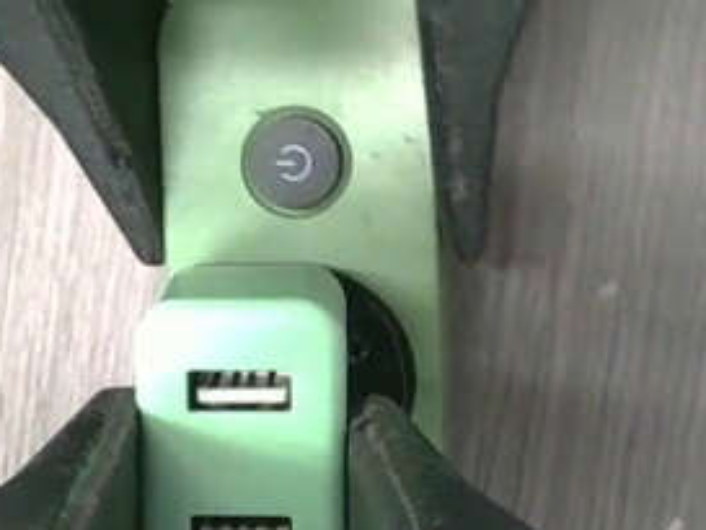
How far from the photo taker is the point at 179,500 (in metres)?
0.132

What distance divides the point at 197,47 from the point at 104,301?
0.068m

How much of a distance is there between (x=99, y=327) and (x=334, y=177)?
0.074 meters

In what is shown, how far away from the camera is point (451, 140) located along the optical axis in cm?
16.0

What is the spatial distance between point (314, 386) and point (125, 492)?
0.026 m

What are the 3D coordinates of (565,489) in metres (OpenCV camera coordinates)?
(0.040, 0.043, 0.219)

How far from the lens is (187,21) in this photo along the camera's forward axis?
181 mm

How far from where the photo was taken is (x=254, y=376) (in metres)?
0.134

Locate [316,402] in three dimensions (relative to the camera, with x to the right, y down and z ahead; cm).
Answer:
(-0.5, 1.6, 13.2)

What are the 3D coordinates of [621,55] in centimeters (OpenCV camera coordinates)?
(5.0, -3.9, 21.6)

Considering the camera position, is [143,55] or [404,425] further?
[143,55]

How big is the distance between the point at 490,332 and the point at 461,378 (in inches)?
0.42

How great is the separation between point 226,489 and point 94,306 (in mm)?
104

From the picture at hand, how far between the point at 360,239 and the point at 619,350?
65mm

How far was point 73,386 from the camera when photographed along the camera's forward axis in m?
0.228

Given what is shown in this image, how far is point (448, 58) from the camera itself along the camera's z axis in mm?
147

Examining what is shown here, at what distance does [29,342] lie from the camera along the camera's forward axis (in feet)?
0.749

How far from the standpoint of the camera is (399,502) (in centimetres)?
10.4

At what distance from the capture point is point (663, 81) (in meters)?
0.215
